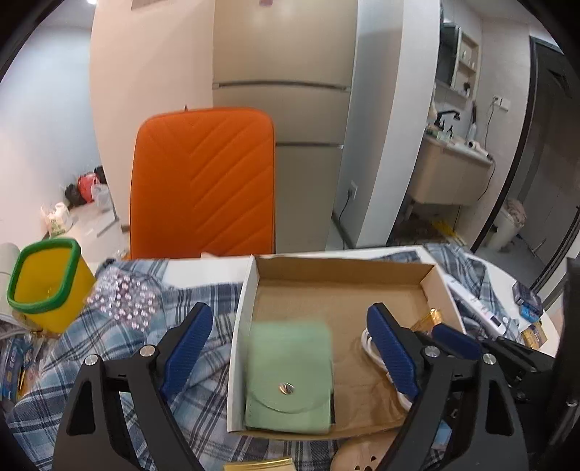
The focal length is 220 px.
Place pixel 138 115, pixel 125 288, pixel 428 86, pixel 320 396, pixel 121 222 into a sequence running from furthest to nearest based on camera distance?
pixel 121 222 > pixel 138 115 > pixel 428 86 > pixel 125 288 > pixel 320 396

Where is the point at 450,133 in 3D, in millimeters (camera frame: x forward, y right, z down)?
(1274, 1290, -897)

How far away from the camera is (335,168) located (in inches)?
36.21

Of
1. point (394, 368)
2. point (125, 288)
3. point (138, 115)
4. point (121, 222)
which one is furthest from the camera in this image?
point (121, 222)

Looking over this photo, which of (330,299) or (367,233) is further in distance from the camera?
(367,233)

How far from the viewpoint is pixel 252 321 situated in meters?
0.226

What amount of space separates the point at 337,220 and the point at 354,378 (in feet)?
4.932

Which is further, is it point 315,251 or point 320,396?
point 315,251

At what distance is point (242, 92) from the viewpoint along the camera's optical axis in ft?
2.108

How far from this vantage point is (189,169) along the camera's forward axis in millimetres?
409

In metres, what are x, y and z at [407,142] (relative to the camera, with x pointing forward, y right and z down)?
(0.946, 0.607, -0.525)

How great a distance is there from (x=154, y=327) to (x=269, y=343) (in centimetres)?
13.4

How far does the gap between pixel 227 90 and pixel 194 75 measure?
1.927 ft

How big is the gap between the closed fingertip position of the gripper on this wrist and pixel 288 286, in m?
0.135

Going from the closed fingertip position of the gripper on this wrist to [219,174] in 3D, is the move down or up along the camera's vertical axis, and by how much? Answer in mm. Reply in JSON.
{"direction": "up", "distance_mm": 173}

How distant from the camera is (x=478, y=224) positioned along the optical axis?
1.435 metres

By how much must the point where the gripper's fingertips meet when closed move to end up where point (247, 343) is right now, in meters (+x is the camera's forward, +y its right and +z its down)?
(0.064, -0.041, 0.059)

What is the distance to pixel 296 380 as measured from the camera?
0.531ft

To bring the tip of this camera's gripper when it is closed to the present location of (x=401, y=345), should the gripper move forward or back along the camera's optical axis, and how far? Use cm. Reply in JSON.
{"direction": "back", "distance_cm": 5.3}

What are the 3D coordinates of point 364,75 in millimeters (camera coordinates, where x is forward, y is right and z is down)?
(956, 425, -974)

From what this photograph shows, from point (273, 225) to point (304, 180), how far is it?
0.565m

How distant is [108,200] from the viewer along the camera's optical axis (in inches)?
63.05

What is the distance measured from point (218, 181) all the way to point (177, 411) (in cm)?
39.1

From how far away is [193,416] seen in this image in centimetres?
14.5

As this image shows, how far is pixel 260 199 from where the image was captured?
411 millimetres

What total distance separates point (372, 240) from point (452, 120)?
1.234 m
